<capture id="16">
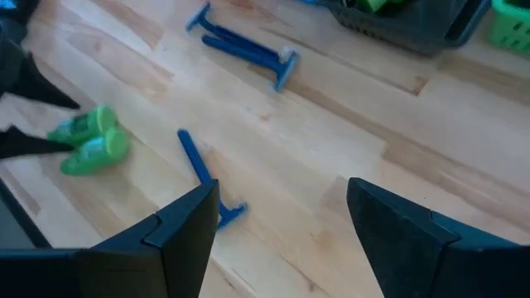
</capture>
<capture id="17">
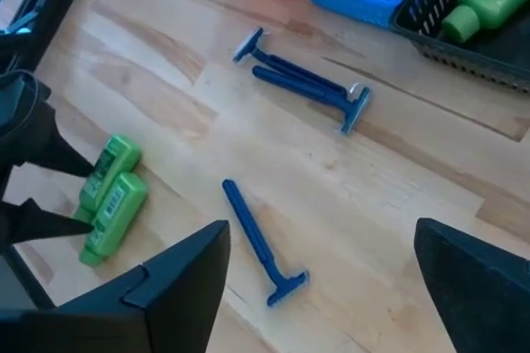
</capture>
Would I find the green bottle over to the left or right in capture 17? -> left
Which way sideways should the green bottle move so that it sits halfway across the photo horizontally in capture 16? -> right
